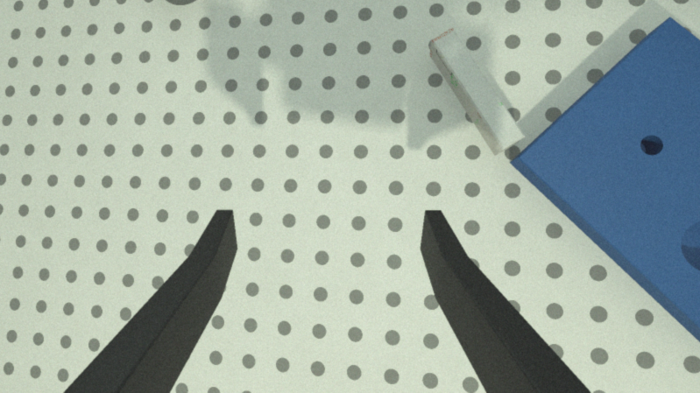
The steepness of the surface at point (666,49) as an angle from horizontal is 0 deg.
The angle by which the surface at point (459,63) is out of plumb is 90 deg.
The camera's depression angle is 81 deg.
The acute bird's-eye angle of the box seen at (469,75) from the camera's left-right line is 60 deg.
